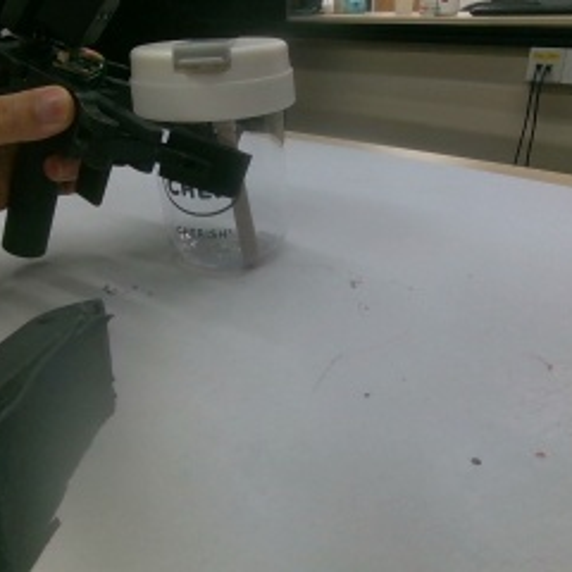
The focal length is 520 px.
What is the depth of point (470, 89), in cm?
142.3
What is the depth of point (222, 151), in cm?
24.8
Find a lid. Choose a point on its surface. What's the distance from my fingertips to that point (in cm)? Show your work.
Where the fingertips would meet: at (342, 315), depth ≈ 11.2 cm
Lid: at (203, 79), depth ≈ 23.0 cm
Ahead = object depth − fingertip depth = 23.0 − 11.2 = 11.8 cm
Right of the fingertips ≈ -5.2 cm
Down from the fingertips ≈ -9.8 cm
Distance = √(ahead² + right² + down²) = √(11.8² + (-5.2)² + (-9.8)²) = 16.2 cm
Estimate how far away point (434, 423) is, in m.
0.19
